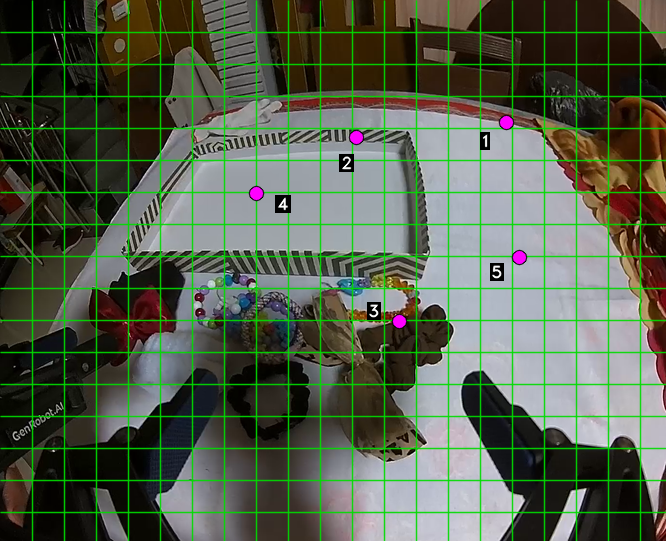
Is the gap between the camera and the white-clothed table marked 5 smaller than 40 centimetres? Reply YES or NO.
YES
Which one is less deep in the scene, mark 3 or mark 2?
mark 3
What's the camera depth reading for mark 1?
47.5 centimetres
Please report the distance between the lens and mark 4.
35.8 centimetres
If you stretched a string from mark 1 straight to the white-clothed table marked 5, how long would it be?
39.3 centimetres
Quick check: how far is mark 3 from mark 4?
24.3 centimetres
